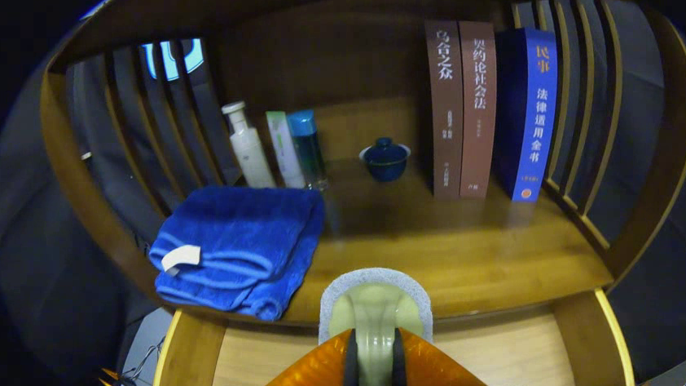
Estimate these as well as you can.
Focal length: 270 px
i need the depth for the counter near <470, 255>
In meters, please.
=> 0.242
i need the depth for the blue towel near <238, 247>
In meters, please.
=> 0.234
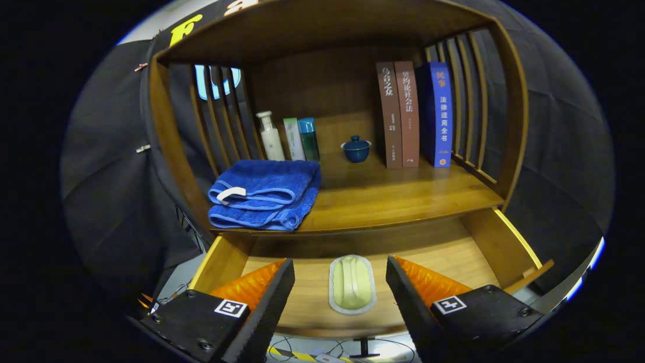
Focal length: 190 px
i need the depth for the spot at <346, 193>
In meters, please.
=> 0.339
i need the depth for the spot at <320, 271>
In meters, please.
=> 0.313
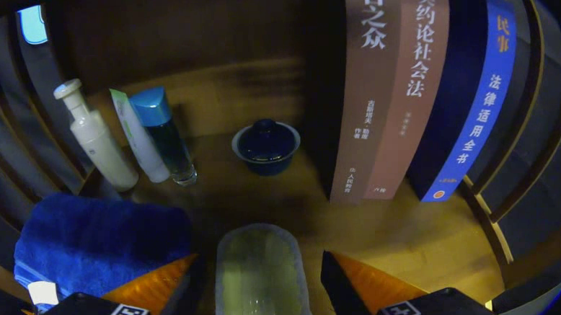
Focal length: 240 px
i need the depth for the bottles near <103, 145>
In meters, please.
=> 0.219
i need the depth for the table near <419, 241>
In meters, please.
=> 0.192
